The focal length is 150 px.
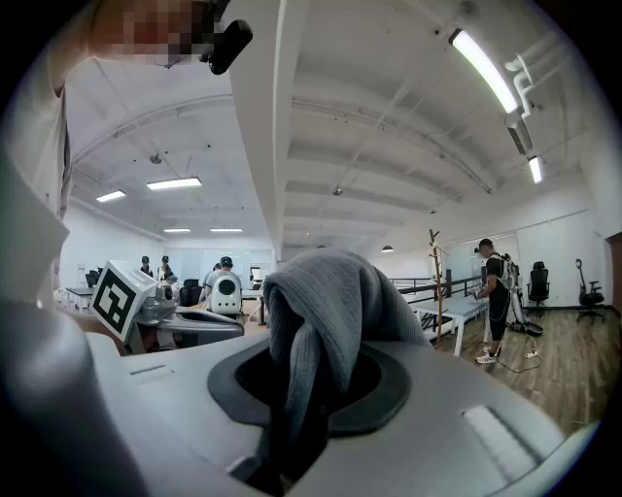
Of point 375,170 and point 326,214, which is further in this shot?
point 326,214

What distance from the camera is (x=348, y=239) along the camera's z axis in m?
7.198

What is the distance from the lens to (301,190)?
13.154ft

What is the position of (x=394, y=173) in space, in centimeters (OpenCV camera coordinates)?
(202.5, -192.5, 306.7)

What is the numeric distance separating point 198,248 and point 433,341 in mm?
8011

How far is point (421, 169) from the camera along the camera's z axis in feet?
9.243

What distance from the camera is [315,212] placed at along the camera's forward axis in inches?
213.12

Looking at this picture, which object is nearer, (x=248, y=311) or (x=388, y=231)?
(x=248, y=311)

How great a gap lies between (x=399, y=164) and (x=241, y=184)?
4023 mm

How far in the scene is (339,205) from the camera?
5.036 m

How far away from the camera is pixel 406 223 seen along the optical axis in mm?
5903

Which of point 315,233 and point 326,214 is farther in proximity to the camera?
point 315,233

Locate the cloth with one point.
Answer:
(330,301)

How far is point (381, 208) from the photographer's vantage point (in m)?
5.156

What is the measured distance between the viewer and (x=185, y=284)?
85.66 inches

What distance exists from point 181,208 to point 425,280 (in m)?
10.146

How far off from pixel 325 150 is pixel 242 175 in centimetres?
204.7

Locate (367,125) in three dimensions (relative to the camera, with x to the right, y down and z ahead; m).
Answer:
(0.841, -1.875, 1.706)
